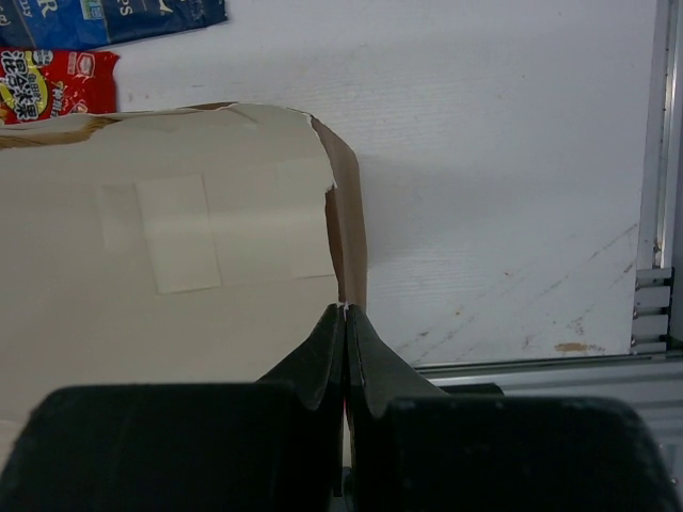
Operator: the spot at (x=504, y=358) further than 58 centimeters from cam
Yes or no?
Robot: No
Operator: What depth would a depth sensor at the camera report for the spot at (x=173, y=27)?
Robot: 36.0 centimeters
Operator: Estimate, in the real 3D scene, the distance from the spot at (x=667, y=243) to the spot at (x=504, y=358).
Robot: 19.0 centimeters
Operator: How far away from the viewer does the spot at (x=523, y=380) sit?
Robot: 41.2 centimeters
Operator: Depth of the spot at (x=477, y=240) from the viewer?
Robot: 39.3 centimeters
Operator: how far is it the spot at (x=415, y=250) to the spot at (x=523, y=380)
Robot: 16.9 centimeters
